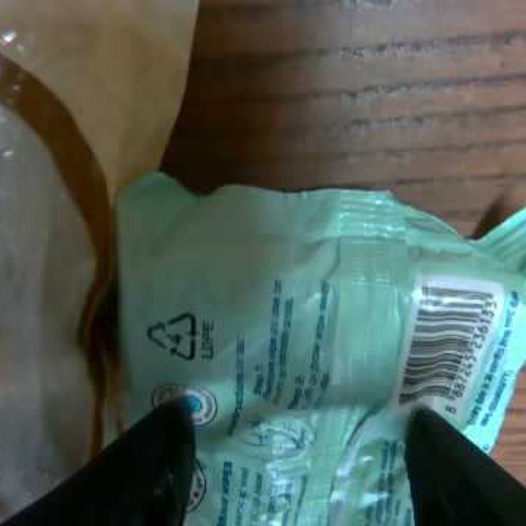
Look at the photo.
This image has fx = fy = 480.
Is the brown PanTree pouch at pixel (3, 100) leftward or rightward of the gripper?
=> left
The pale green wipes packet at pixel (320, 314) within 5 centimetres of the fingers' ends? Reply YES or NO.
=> YES
